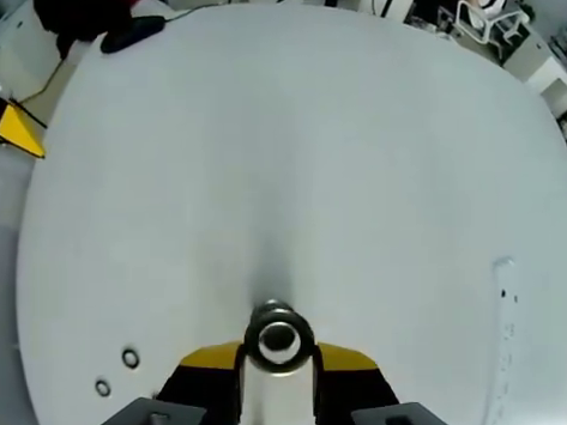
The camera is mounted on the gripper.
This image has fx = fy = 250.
Q: How far away from the viewer does the spot at <101, 261> sit? I need it in cm. A rough figure will do.
A: 19 cm
Q: How far away from the viewer does the spot at <294, 392> sit? I need it in cm. A rough figure will do.
A: 17 cm
Q: How far away from the viewer does the spot at <156, 213> sit? I need it in cm. A rough figure will do.
A: 20 cm
